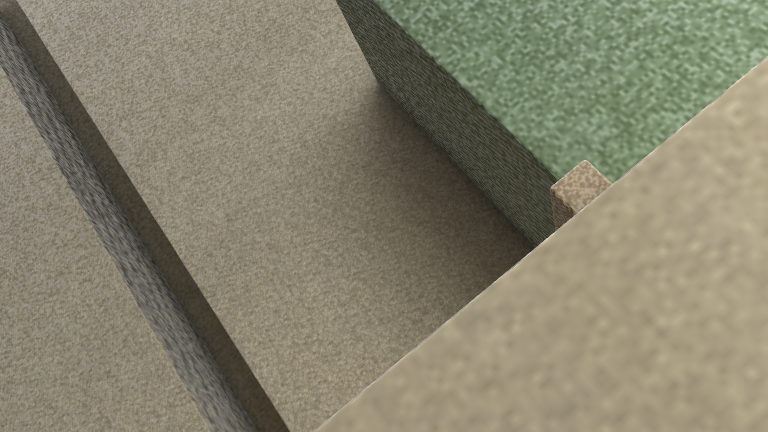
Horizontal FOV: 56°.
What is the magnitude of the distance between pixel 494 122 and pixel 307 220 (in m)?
0.299

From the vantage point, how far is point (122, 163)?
31.18 inches

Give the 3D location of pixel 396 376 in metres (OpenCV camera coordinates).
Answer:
(0.005, 0.060, 0.268)

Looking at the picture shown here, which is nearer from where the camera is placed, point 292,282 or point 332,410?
point 332,410

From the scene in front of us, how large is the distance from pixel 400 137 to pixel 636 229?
18.12 inches

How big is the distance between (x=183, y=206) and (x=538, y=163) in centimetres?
44.0

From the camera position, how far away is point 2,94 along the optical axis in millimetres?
881

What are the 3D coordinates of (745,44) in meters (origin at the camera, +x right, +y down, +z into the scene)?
(0.210, -0.099, 0.417)

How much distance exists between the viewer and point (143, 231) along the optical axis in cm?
89.9

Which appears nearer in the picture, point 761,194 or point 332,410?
point 761,194

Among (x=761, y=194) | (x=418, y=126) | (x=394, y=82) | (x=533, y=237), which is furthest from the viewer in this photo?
(x=418, y=126)

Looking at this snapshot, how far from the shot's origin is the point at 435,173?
686mm

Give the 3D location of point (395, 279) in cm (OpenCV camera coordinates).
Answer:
(1.1, 5.8, 65.8)

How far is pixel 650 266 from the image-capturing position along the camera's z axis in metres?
0.258

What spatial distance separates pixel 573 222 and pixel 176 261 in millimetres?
681

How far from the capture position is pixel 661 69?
42.6cm

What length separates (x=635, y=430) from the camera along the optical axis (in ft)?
0.789

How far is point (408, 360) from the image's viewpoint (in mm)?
269

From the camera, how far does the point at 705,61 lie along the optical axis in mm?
420

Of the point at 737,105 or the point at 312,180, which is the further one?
the point at 312,180

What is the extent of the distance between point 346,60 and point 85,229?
333mm

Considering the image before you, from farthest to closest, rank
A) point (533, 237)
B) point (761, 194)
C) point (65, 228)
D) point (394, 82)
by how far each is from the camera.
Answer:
1. point (65, 228)
2. point (394, 82)
3. point (533, 237)
4. point (761, 194)

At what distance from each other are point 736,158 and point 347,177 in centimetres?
47.6
